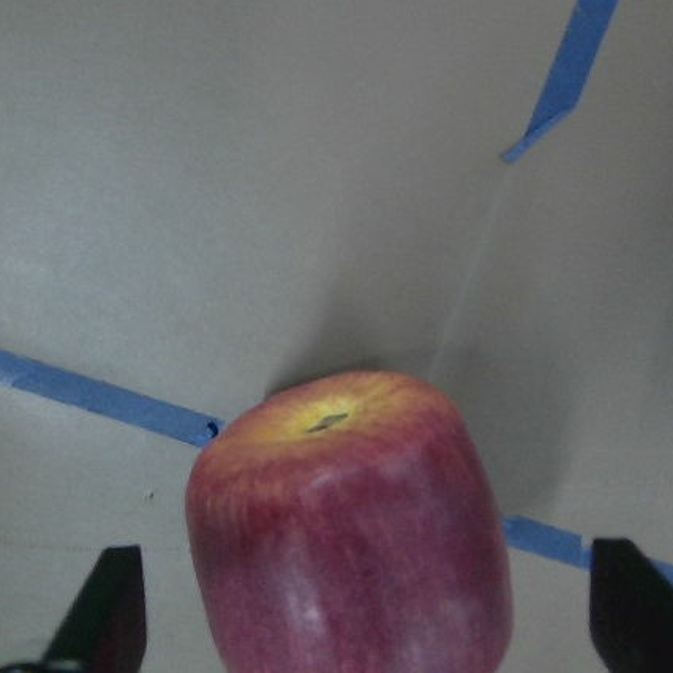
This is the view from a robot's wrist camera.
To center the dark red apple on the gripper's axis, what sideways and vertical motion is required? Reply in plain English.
The move is 0.4 centimeters to the left and 1.0 centimeters up.

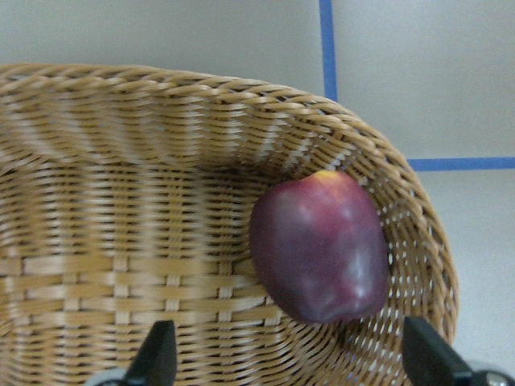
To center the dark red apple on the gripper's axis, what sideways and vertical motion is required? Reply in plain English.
The move is 1.9 centimeters to the right and 2.7 centimeters up.

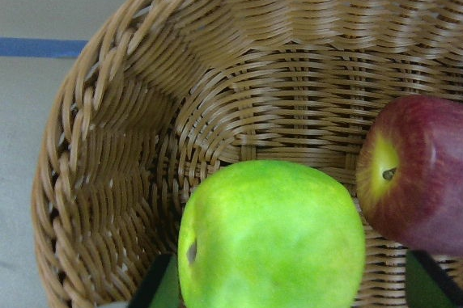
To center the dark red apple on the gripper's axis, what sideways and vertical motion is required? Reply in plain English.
The move is 6.1 centimeters to the right and 4.2 centimeters up.

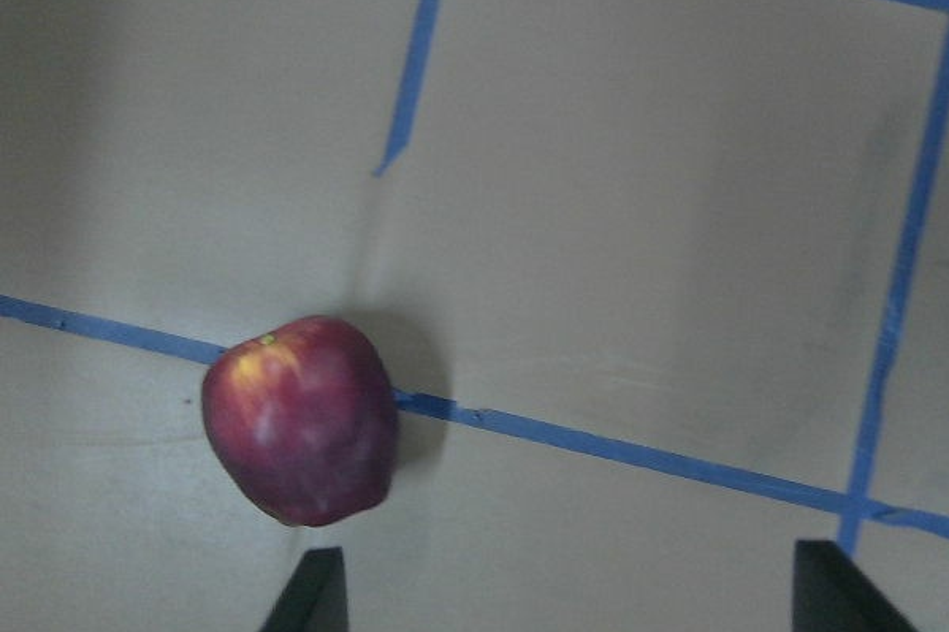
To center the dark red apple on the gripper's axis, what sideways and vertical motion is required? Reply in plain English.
The move is 9.5 centimeters to the left and 0.5 centimeters up.

